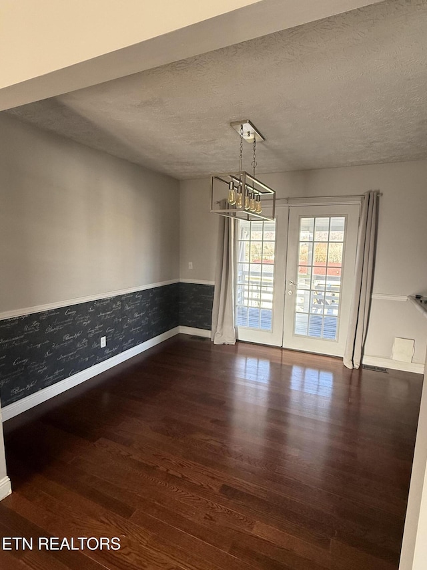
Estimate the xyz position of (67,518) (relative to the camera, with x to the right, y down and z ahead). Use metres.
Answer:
(-0.82, 1.31, 1.72)

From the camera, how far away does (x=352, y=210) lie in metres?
3.88

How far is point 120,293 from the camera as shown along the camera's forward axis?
379 cm

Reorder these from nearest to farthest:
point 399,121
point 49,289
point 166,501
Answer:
point 166,501
point 399,121
point 49,289

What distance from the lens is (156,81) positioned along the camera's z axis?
1.86 meters

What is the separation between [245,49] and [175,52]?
70 cm

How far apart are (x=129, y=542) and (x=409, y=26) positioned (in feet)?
9.29

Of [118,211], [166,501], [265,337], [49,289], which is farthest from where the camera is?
[265,337]

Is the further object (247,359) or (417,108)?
(247,359)

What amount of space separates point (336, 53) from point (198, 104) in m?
0.95

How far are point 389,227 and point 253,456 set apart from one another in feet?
10.0

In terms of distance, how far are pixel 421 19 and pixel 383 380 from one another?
3333 millimetres

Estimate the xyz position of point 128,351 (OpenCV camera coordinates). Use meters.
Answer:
(-1.12, 0.88, 4.03)

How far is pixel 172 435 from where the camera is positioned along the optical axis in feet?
8.10

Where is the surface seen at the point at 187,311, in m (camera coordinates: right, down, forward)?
(-0.43, 0.44, 5.08)

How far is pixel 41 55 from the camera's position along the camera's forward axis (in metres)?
1.20

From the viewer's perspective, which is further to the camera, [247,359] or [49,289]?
[247,359]

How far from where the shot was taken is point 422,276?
3.62 metres

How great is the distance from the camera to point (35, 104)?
219 cm

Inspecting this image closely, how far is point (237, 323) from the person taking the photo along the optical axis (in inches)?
188

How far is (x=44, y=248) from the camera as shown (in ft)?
9.29

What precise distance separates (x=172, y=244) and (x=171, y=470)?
3.35 meters

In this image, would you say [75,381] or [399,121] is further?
[75,381]
